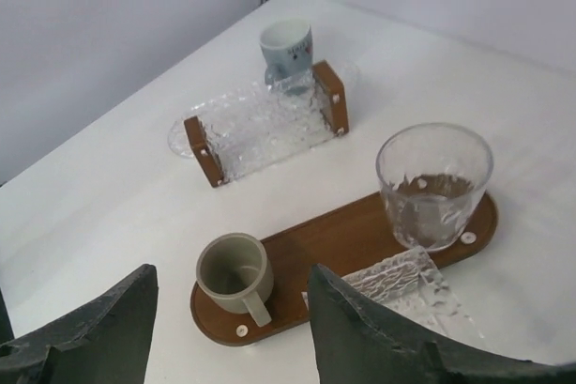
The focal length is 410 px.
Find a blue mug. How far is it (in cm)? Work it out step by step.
Pixel: (287, 41)
Edge pixels: (263, 54), (311, 48)
Span in pixels = √((311 - 263)² + (54 - 48)²) = 48 px
Actual span ≈ 6.3 cm
Depth = focal length · actual span / span in pixels = 410 · 6.3 / 48 = 53.8 cm
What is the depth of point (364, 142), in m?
0.499
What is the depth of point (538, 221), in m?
0.378
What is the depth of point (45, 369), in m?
0.061
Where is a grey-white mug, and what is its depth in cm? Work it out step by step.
Pixel: (232, 269)
Edge pixels: (200, 255), (271, 288)
Span in pixels = √((271 - 200)² + (288 - 255)²) = 78 px
Actual span ≈ 7.2 cm
Depth = focal length · actual span / span in pixels = 410 · 7.2 / 78 = 37.8 cm
